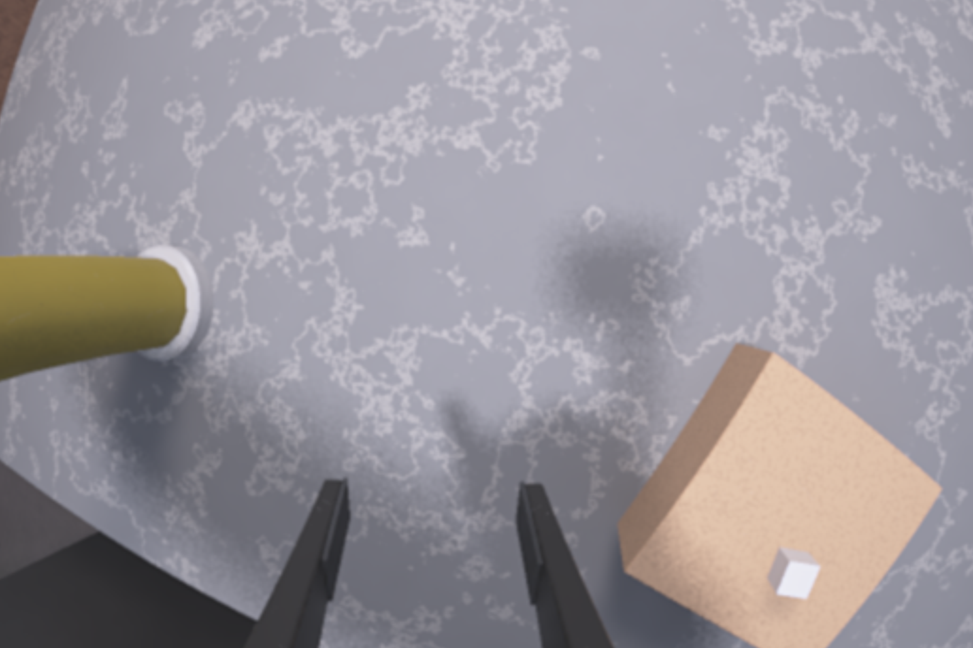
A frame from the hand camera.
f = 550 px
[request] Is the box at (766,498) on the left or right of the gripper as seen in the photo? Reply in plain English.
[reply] From what I can see, right.
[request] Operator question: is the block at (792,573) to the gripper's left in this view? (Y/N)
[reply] N
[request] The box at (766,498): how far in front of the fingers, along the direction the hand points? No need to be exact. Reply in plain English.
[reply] 6 cm along the approach axis.
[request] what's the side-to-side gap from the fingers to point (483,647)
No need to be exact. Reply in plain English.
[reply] For point (483,647): 3 cm right.
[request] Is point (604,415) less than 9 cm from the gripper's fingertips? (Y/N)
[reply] N
